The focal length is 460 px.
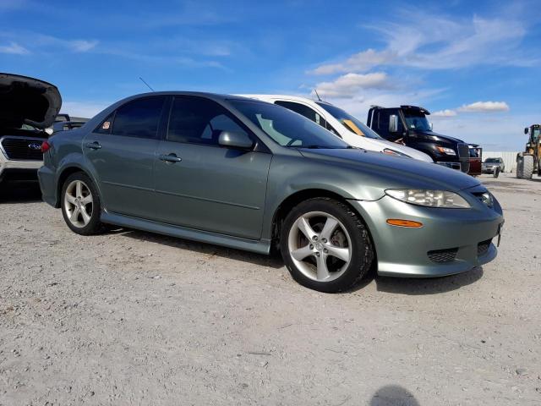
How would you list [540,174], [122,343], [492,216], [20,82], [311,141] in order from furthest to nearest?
[540,174] → [20,82] → [311,141] → [492,216] → [122,343]

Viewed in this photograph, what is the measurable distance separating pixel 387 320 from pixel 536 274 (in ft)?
6.35

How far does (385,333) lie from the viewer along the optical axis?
9.04 ft

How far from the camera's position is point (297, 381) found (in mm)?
2188

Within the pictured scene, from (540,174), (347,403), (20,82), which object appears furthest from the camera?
(540,174)

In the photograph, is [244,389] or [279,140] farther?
[279,140]

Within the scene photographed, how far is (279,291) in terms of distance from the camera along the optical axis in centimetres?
342

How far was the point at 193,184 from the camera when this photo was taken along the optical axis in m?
3.98

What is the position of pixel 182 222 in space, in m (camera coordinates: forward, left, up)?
(4.12, 0.79, -0.18)

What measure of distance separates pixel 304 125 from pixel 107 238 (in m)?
2.39

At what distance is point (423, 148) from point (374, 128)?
1.42 m

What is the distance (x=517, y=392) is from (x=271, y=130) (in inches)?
104

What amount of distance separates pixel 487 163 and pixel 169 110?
31623 millimetres

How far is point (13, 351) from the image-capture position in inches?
93.3

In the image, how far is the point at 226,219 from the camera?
12.6ft

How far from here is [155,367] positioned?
7.42 ft

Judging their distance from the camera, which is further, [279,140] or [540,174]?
[540,174]

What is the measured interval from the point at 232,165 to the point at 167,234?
957 mm

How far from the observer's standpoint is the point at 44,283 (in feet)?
11.1

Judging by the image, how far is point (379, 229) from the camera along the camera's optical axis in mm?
3176

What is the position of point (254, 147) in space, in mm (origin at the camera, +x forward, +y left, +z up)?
(3766, 128, 453)

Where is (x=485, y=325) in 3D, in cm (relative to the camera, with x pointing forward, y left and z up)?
(291, -136, -77)

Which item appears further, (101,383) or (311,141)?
(311,141)
